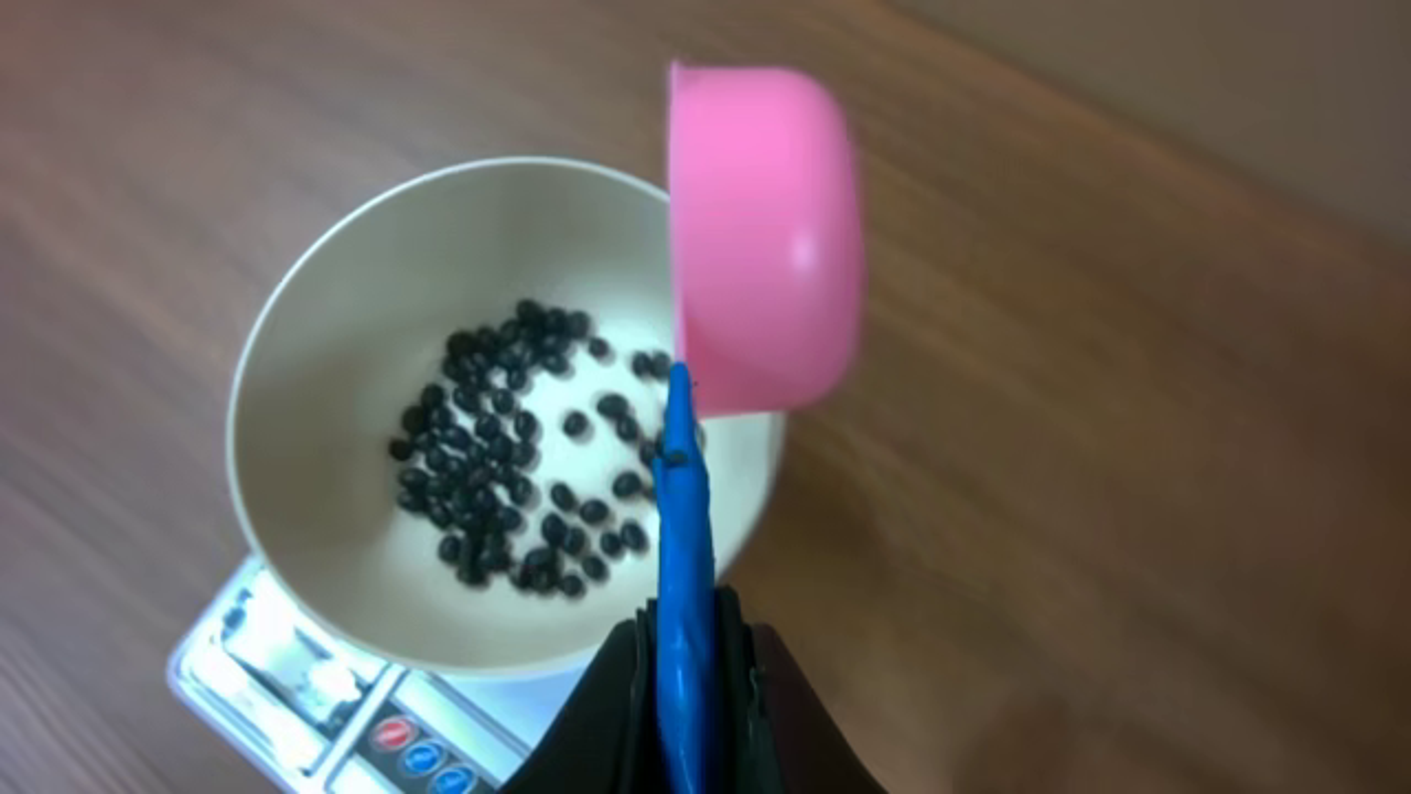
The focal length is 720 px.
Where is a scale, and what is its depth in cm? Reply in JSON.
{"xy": [349, 724], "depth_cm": 26.1}
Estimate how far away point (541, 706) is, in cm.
25.9
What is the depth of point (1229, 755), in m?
0.275
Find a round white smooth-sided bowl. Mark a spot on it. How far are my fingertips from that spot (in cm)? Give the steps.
Where the fingertips would meet: at (696, 658), depth ~ 9.5 cm
Round white smooth-sided bowl: at (508, 230), depth ~ 26.5 cm
Forward = object depth - fingertip depth = 26.5 - 9.5 = 17.0 cm
Right of the fingertips ~ -7.0 cm
Down from the fingertips ~ -9.6 cm
Distance = sqrt(forward**2 + right**2 + down**2) = sqrt(17.0**2 + (-7.0)**2 + (-9.6)**2) = 20.7 cm
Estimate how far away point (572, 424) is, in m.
0.273
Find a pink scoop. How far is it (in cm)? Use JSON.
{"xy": [766, 223], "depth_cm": 13.0}
